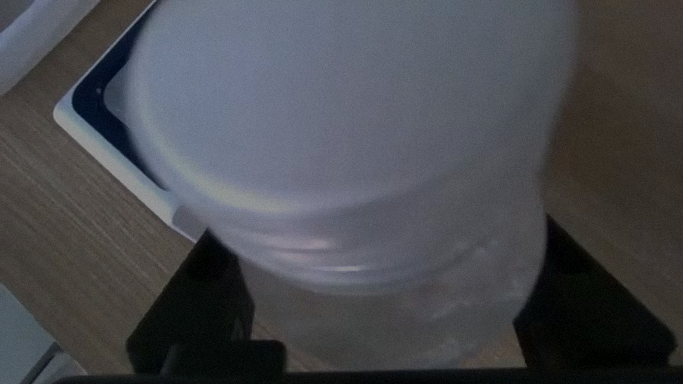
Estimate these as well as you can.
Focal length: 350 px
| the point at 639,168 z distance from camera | 23 cm |
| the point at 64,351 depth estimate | 19 cm |
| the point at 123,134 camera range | 17 cm |
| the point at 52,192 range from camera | 22 cm |
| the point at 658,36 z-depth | 26 cm |
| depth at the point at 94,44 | 25 cm |
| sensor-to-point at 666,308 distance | 20 cm |
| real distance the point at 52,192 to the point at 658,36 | 45 cm |
